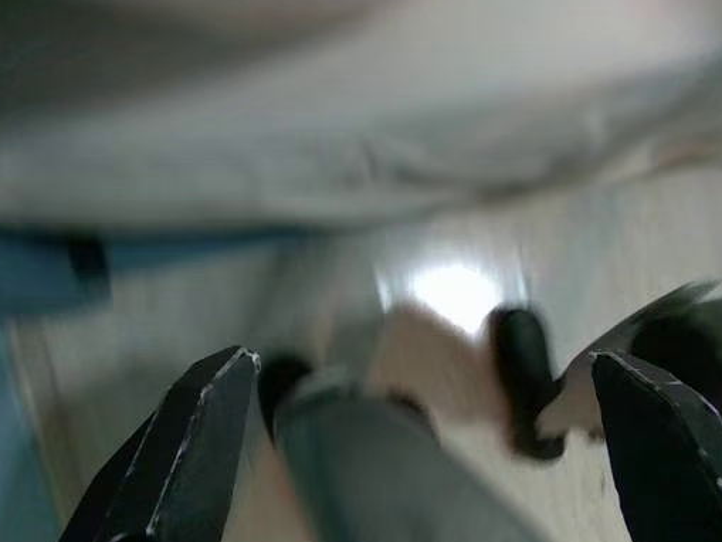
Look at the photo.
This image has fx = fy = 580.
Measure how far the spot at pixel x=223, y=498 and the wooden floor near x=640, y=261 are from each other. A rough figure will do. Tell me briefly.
Best guess: 77 cm.
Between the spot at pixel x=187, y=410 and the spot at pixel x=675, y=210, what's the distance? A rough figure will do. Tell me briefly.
Around 82 cm, point to point.
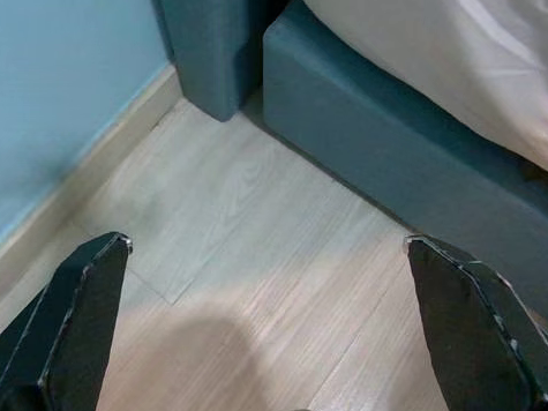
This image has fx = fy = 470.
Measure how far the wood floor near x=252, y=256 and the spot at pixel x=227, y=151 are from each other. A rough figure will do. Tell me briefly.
Best guess: 16 cm.
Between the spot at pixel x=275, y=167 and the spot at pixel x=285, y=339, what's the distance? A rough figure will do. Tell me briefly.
Around 23 cm, point to point.
